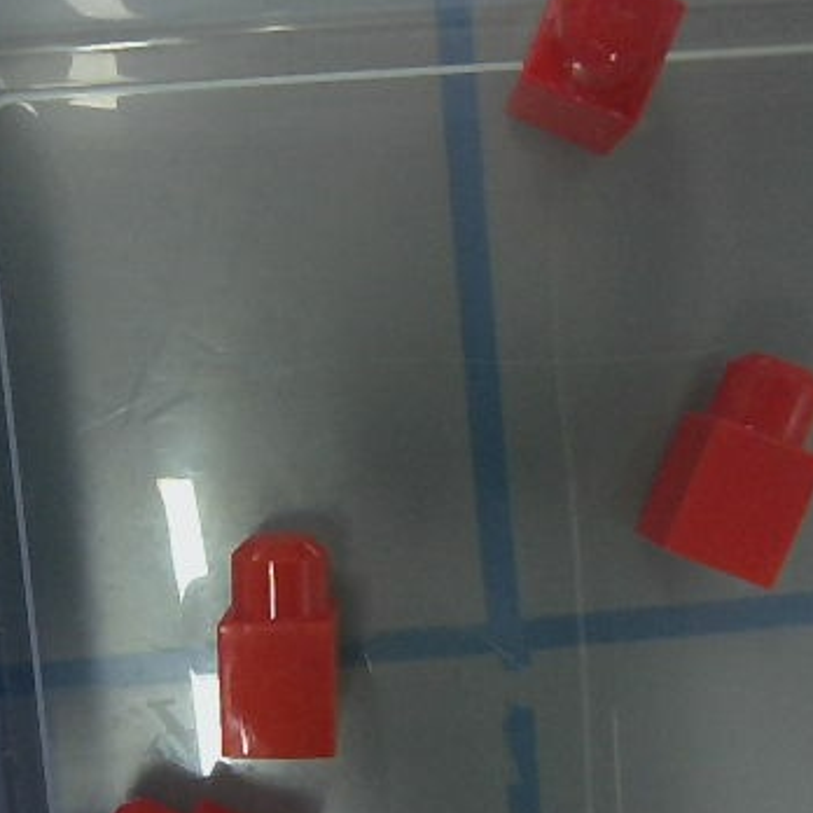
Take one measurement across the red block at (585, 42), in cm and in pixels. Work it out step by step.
Actual span ≈ 3.0 cm
Edges: (542, 23), (658, 74)
Apparent span = sqrt((658 - 542)^2 + (74 - 23)^2) = 127 px
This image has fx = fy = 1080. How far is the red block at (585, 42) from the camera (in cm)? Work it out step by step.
Depth = focal length * actual span / apparent span = 1080 * 3.0 / 127 = 25.5 cm
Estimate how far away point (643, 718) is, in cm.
32.4
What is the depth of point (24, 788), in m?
0.329
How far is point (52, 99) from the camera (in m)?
0.298
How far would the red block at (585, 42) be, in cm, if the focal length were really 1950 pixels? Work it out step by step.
Depth = focal length * actual span / apparent span = 1950 * 3.0 / 127 = 46.1 cm
